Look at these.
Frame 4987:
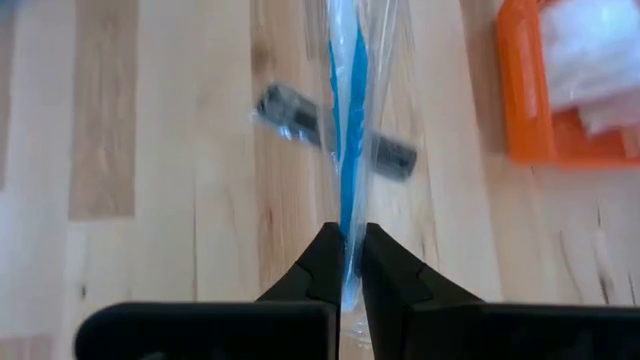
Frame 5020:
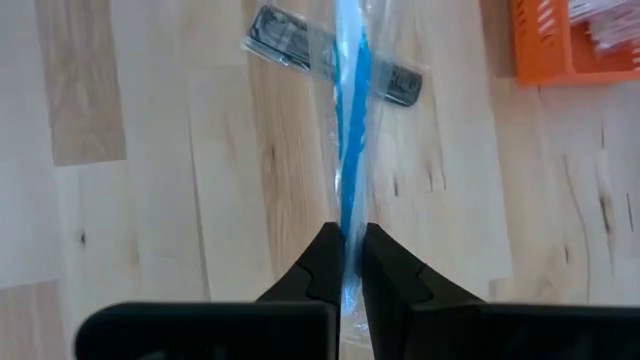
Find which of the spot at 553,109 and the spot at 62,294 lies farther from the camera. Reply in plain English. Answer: My answer is the spot at 553,109.
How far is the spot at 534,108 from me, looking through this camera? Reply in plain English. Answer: Its depth is about 24.4 centimetres.
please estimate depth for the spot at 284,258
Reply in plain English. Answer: 22.4 centimetres from the camera.
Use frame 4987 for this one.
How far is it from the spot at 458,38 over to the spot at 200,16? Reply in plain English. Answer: 21.0 centimetres or so.
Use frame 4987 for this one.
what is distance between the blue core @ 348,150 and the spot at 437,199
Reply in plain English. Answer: That's roughly 17.6 centimetres.
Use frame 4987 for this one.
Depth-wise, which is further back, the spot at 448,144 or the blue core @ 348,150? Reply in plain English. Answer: The spot at 448,144 is the more distant one.
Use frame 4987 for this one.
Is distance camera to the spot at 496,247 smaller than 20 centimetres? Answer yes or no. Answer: No
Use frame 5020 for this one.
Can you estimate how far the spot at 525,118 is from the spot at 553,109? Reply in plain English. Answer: roughly 2.4 centimetres
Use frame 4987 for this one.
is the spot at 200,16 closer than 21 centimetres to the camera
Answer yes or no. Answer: No
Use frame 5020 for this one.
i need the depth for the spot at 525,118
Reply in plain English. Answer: The camera is 24.3 centimetres from the spot at 525,118.
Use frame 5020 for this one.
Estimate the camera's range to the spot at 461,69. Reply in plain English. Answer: Roughly 23.9 centimetres.
